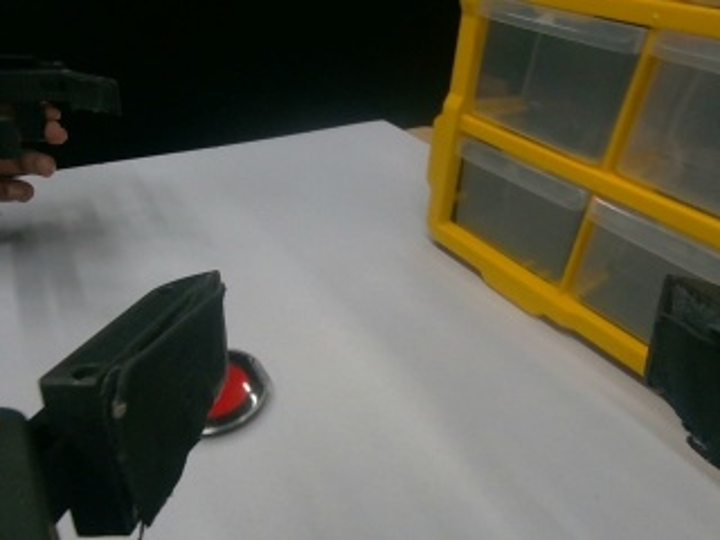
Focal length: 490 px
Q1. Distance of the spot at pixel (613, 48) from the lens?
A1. 10.2 inches

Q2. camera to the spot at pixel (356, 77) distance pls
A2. 29.8 inches

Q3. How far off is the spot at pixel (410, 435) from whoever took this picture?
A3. 10.8 inches

